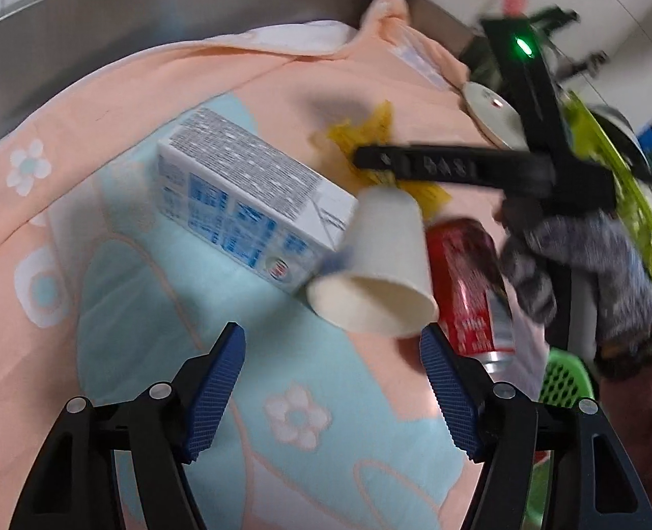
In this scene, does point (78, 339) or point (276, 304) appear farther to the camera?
point (276, 304)

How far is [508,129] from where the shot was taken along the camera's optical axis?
0.47 metres

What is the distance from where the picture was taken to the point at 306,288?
0.20 metres

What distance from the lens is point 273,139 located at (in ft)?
0.82

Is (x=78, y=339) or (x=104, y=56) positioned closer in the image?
(x=78, y=339)

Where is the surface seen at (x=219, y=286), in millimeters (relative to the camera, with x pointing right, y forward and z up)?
(-64, 183, -13)

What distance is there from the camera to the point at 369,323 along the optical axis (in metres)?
0.21

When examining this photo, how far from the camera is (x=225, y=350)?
0.324ft

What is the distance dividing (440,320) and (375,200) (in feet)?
0.28

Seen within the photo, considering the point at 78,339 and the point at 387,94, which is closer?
the point at 78,339

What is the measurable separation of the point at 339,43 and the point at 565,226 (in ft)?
1.17

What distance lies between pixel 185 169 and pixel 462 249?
0.17 meters

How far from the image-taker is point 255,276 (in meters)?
0.20

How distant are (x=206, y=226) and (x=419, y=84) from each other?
1.350ft

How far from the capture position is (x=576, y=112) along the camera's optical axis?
375 mm

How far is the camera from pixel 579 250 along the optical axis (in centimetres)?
12.5

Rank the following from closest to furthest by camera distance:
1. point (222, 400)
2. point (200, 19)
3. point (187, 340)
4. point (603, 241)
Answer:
1. point (222, 400)
2. point (603, 241)
3. point (187, 340)
4. point (200, 19)

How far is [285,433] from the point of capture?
161 millimetres

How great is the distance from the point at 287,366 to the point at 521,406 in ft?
0.45

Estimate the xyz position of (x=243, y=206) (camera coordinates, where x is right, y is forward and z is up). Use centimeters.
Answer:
(-4.1, 15.0, 2.8)

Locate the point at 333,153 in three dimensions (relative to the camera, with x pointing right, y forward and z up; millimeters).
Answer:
(7, 268, 99)

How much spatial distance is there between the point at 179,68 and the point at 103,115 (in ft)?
0.27

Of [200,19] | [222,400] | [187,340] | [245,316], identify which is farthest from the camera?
[200,19]
